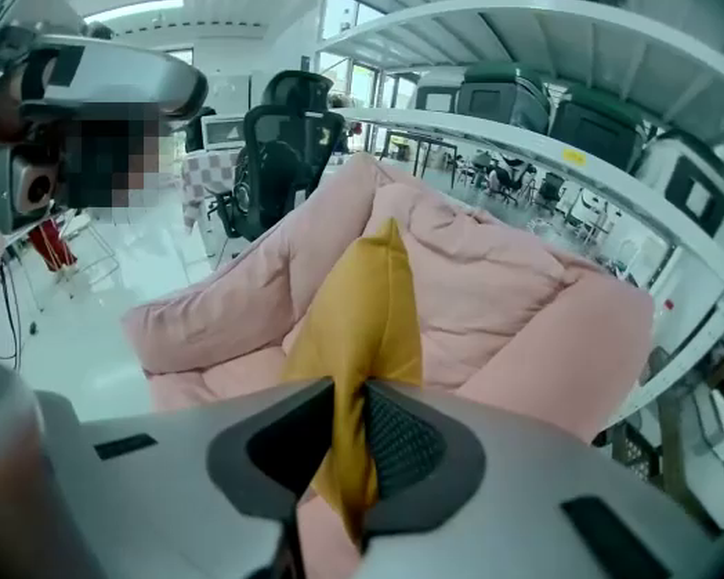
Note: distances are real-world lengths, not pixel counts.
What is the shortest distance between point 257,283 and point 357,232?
9.81 inches

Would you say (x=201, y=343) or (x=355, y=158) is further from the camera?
(x=355, y=158)

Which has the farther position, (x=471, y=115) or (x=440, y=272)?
(x=471, y=115)

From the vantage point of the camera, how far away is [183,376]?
36.0 centimetres

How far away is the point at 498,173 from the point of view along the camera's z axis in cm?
315.5

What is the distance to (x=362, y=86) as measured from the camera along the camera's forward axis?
3.581m

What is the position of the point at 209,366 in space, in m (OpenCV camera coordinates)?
(-0.351, 0.184, 0.403)

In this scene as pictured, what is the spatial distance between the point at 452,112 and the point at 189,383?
4.097 feet

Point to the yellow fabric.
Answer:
(362, 314)

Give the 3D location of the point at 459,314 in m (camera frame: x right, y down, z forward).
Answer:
(0.147, 0.039, 0.299)

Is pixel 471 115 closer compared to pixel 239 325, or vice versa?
pixel 239 325

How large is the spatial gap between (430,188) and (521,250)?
21.8cm

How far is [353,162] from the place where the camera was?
43.4 centimetres

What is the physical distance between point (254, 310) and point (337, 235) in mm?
249

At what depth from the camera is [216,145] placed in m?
1.155

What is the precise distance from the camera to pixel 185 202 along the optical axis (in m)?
1.029

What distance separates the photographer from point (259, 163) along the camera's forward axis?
27.31 inches

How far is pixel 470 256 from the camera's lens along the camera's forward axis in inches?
11.30
